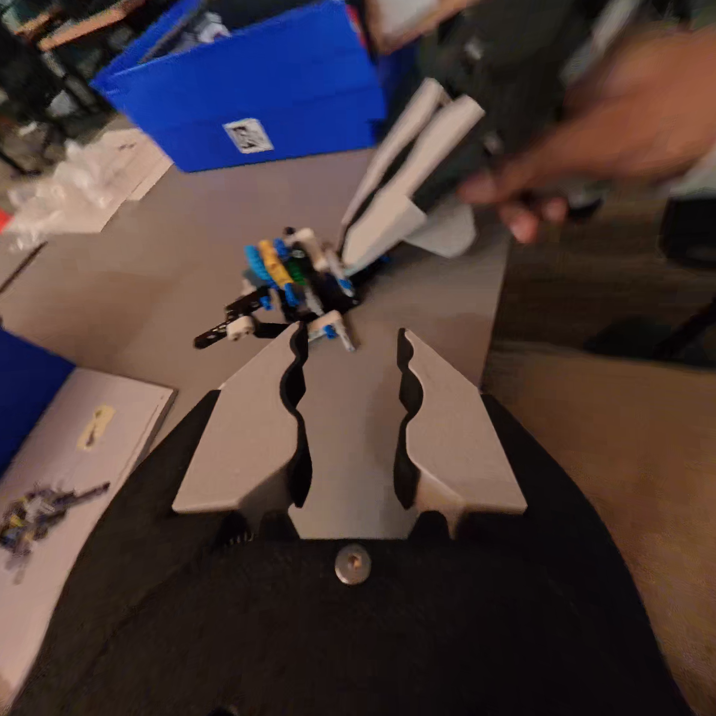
> How much distance separates the camera from pixel (205, 63) in inches? Roughly is fine. Digits only.
10
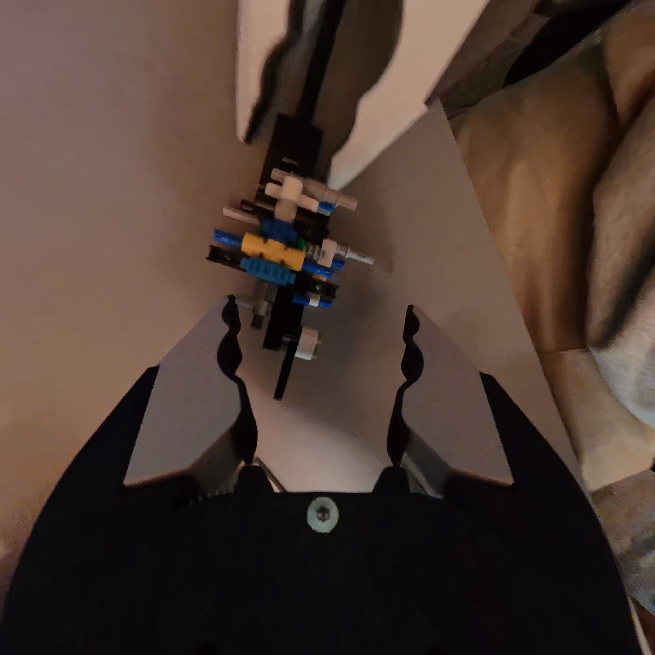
> How much distance separates the camera from pixel (462, 395) in inches? Roughly is fine. Digits only.
3
